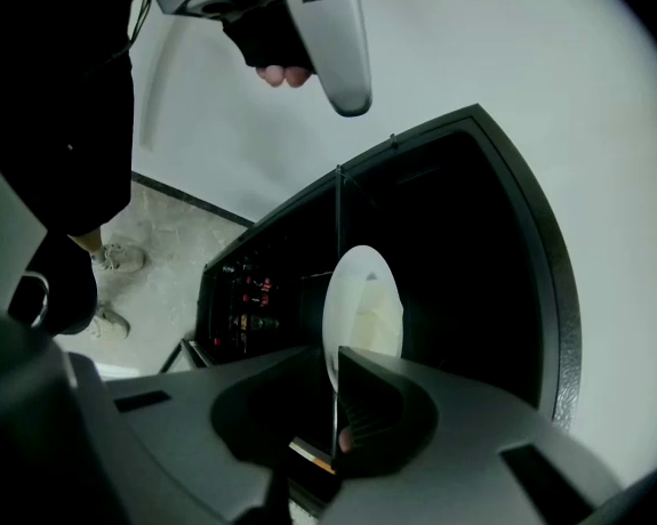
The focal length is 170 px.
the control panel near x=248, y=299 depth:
60.3 cm.
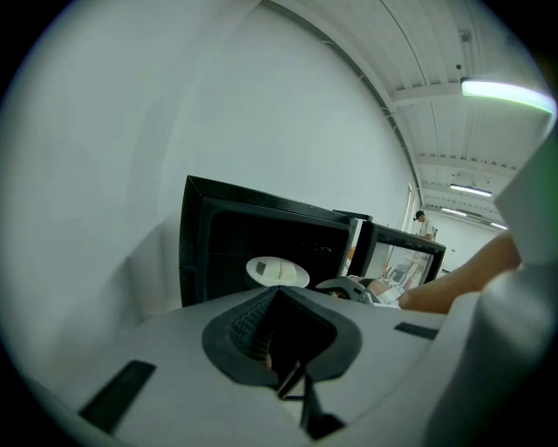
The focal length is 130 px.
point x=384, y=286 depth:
16.7 cm.
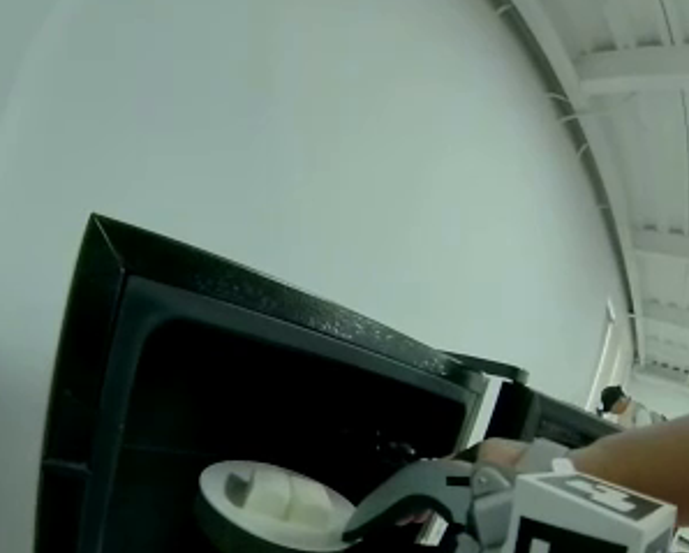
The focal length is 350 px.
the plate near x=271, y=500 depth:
21.8 cm.
